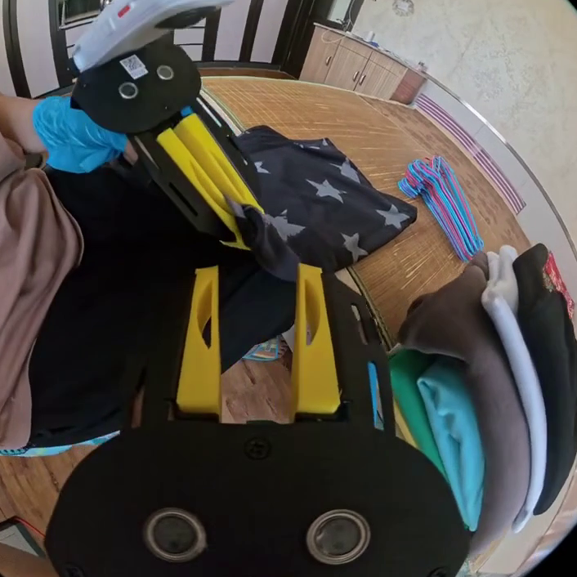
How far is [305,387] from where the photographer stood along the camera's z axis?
0.220 feet

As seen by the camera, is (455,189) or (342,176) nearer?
(342,176)

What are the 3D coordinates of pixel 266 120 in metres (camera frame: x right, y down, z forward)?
(-0.050, -0.493, 0.563)

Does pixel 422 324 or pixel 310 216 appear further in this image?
pixel 310 216

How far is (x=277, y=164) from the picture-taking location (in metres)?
0.43

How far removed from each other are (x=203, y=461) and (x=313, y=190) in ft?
1.54

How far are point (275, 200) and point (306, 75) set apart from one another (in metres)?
2.50

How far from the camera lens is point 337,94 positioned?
3.051 feet

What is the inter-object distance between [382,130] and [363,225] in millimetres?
775

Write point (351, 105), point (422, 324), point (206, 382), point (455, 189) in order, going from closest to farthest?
point (206, 382), point (422, 324), point (455, 189), point (351, 105)

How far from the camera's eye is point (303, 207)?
0.40m

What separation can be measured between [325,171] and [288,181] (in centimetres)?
12.4

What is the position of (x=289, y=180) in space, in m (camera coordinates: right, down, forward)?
(0.006, -0.214, 0.426)

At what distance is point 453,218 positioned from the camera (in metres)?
0.55

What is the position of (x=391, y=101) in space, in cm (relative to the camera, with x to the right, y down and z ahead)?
(83.9, -137.9, 130.8)

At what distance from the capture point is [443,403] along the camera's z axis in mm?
182

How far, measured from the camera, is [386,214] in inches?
19.16

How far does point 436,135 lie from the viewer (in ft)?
4.22

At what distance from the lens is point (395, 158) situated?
734mm

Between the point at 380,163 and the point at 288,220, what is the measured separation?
510 millimetres

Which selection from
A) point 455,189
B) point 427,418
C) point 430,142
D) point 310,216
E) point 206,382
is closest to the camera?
point 206,382

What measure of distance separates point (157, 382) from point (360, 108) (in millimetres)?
1337
